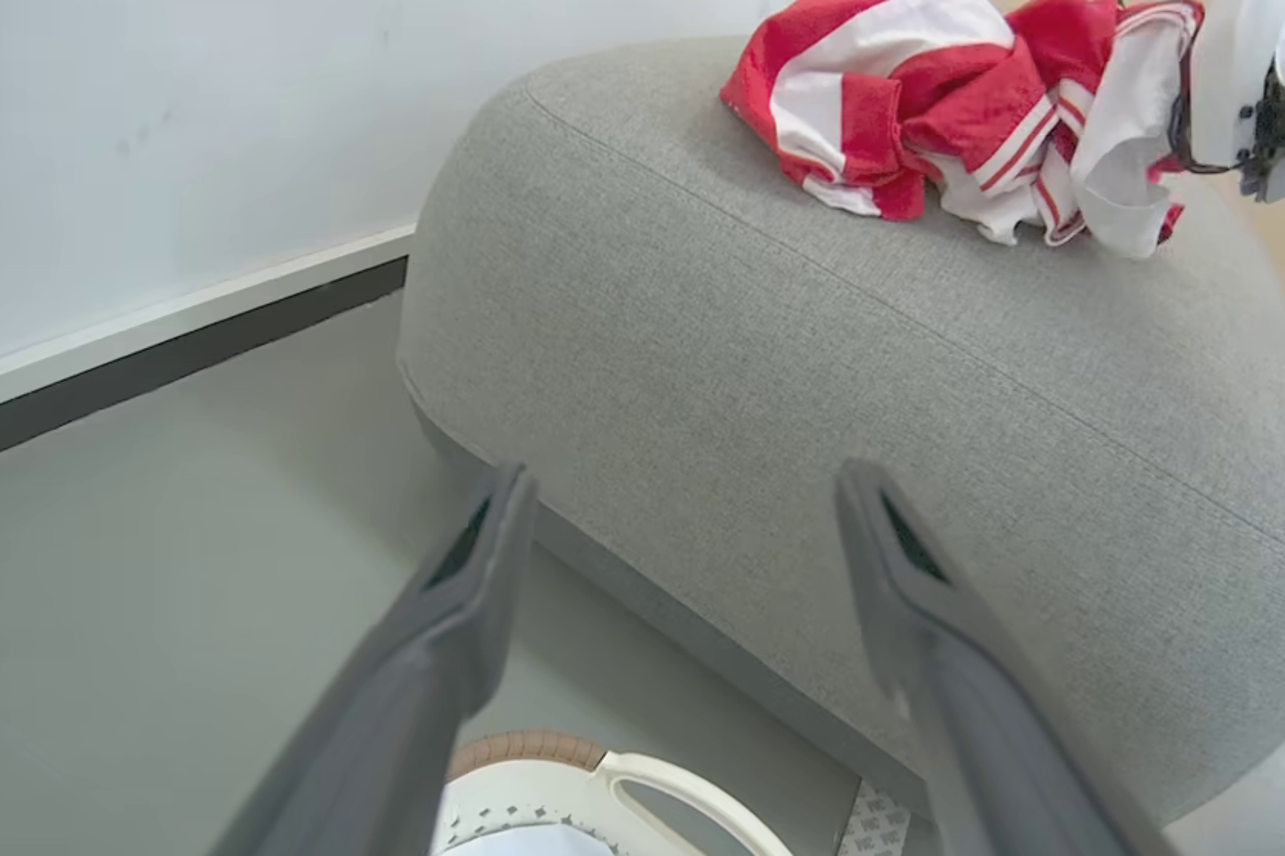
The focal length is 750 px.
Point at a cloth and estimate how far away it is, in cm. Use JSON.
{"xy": [900, 88], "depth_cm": 35.1}
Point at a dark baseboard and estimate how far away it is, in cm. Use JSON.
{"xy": [169, 359], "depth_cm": 57.8}
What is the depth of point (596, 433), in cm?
42.9
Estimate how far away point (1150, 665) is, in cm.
33.7
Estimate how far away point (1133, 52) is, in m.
0.320
